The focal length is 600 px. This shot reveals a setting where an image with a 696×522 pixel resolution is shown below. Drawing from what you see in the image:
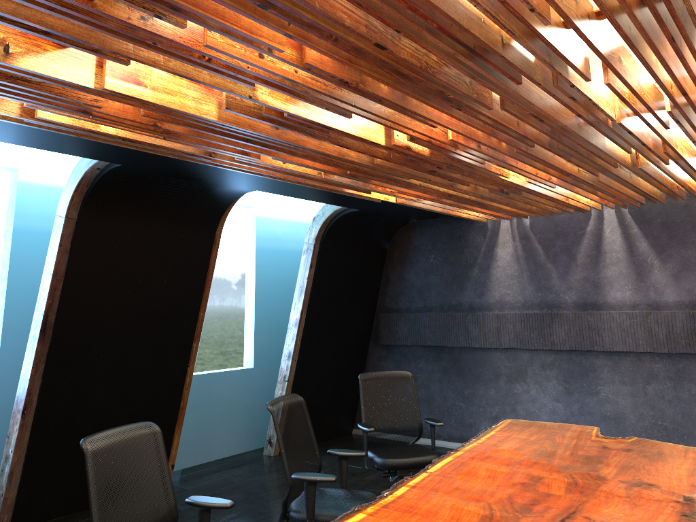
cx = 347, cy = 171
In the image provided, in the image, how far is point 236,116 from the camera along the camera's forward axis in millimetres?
3581

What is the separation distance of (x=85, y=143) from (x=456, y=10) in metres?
3.09

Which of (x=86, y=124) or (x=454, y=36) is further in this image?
(x=86, y=124)

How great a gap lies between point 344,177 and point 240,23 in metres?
3.02

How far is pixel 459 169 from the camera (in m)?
4.91

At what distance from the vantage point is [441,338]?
8.20 m

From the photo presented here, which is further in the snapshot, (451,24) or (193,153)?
(193,153)

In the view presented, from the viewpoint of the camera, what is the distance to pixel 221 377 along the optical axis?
7.72m

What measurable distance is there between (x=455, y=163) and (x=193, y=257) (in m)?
3.09

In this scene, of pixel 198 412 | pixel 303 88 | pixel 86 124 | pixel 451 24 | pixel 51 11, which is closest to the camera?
pixel 51 11

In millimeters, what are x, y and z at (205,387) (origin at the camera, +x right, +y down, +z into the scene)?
(-1793, 2713, 7506)

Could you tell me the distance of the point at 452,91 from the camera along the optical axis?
10.2 ft

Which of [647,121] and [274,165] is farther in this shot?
[274,165]

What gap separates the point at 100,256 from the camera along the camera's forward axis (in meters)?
5.47

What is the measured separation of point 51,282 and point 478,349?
17.2ft

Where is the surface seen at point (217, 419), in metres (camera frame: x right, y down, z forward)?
(-1.66, 3.15, 7.58)

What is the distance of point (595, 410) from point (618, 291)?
4.57ft

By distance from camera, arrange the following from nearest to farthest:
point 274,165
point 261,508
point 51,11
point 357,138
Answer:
point 51,11
point 357,138
point 274,165
point 261,508

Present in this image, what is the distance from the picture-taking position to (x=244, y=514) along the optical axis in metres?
5.46

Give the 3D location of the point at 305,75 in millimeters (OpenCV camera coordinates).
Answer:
(-210, -474, 2949)

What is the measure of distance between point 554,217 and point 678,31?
519 cm

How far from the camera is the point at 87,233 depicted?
5348mm

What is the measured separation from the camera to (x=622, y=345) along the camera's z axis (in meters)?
6.80
